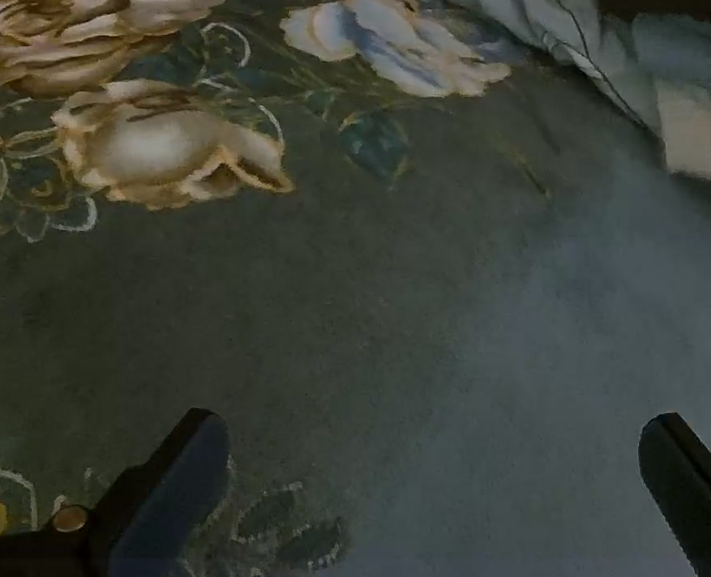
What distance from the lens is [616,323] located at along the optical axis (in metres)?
0.213

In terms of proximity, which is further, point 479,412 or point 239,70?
point 239,70

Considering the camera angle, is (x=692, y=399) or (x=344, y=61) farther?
(x=344, y=61)

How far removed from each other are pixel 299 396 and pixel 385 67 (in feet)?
0.686

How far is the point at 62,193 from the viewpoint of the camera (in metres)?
0.192

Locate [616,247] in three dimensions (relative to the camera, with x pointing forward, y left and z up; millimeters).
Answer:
(240, -139, 21)

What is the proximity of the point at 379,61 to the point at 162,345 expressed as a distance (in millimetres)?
214

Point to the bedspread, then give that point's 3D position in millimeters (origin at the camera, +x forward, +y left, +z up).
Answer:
(421, 311), at (197, -26, -9)

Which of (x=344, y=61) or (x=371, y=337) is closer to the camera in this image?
(x=371, y=337)

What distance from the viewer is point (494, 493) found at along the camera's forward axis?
0.162 meters

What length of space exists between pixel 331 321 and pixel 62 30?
10.29 inches

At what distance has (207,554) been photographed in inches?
5.32

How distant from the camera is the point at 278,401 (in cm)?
16.7

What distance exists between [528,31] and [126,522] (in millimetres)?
388

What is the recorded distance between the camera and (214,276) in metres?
0.187

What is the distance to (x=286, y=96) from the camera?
0.823 ft

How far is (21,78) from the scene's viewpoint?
0.222 metres

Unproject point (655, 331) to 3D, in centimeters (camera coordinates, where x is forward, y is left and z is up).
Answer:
(21.6, -14.8, -2.3)
